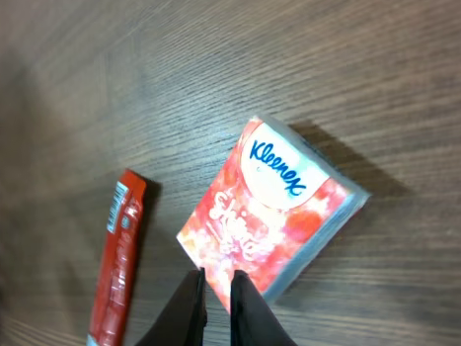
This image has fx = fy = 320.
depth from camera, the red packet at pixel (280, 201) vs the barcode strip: closer
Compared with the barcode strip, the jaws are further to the right in the image.
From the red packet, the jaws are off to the left as seen in the photo.
